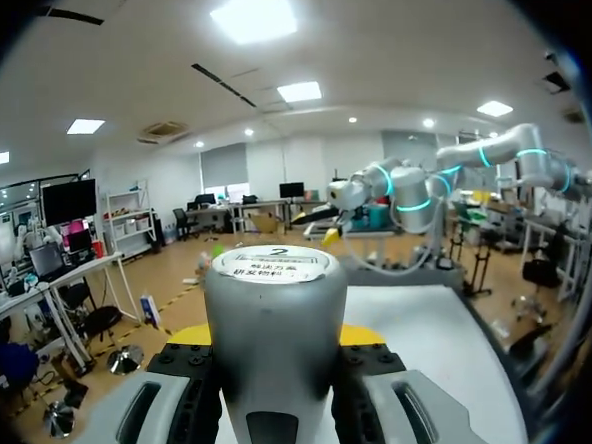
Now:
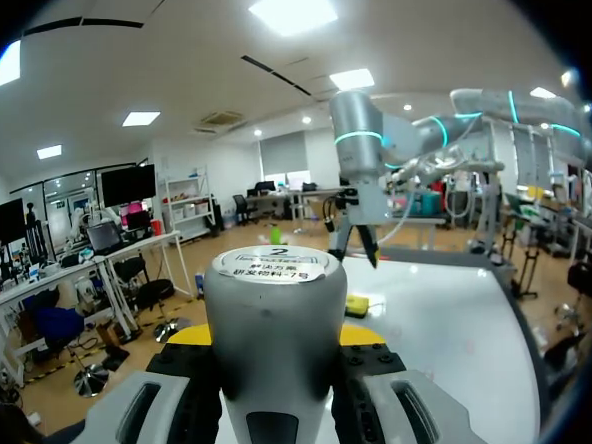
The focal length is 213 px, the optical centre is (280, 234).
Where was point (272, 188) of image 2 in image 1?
[212, 201]
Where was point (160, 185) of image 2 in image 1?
[101, 199]
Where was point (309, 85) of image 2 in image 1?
[255, 96]
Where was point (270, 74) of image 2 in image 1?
[218, 84]
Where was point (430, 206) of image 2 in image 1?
[378, 219]
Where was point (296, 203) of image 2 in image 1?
[237, 216]
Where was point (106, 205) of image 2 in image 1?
[48, 224]
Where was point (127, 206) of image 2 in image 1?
[68, 225]
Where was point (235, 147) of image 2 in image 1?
[176, 159]
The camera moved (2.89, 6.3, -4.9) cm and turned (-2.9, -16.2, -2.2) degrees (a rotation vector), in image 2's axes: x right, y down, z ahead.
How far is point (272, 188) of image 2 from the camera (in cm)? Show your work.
Same point in image 1: (212, 201)
Lens distortion: small
Without the rotation = (212, 201) rotated by (2.9, 16.2, 2.2) degrees = (276, 190)
Disparity in x = 276 − 272 = 4 px, too small to triangulate
Estimated depth ≈ 580.4 cm
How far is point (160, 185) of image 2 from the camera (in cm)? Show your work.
Same point in image 1: (101, 199)
Lens distortion: too large to triangulate
Estimated depth ≈ 417.6 cm
